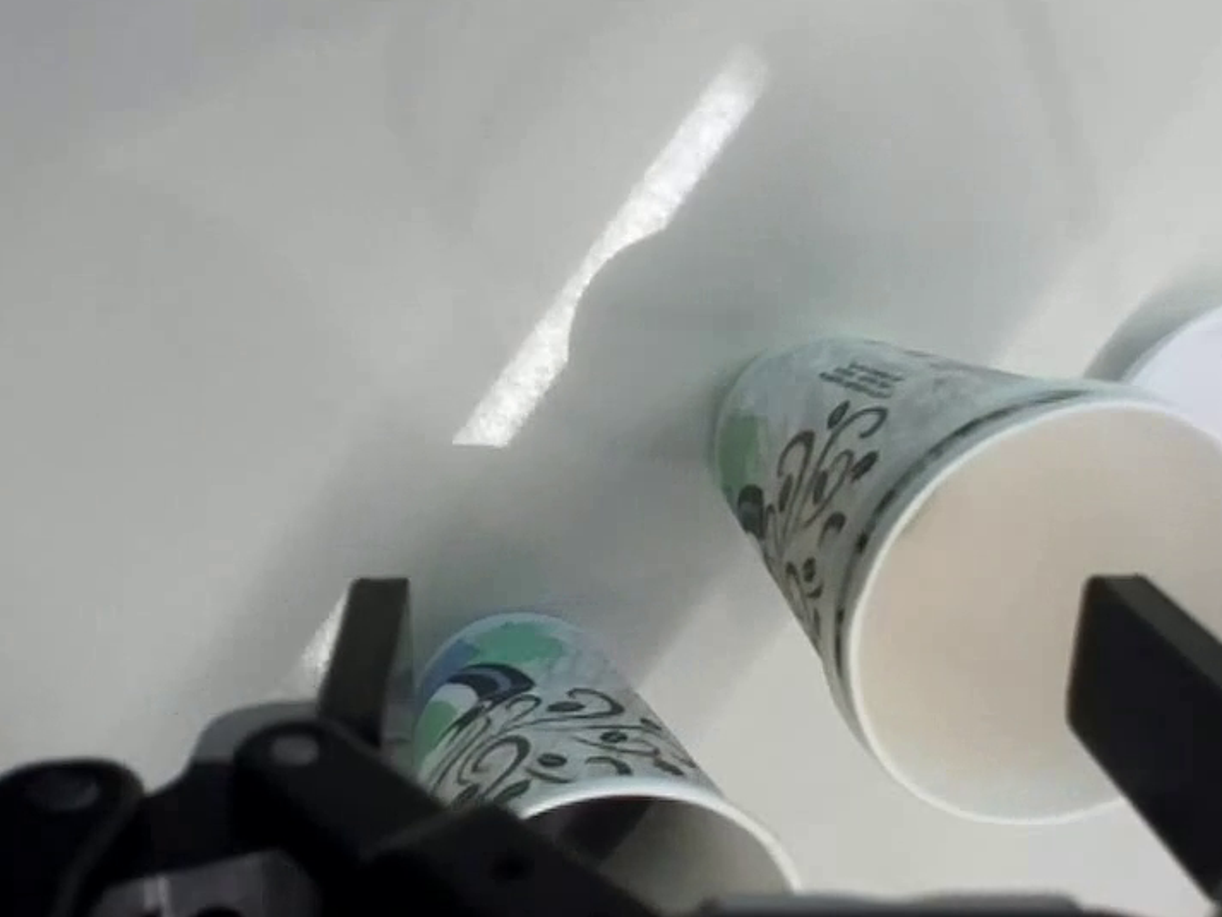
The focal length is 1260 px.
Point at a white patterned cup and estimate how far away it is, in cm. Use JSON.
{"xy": [945, 485], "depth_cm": 23.0}
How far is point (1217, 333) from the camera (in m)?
0.36
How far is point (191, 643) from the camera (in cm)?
33.8
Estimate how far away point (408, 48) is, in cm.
29.9
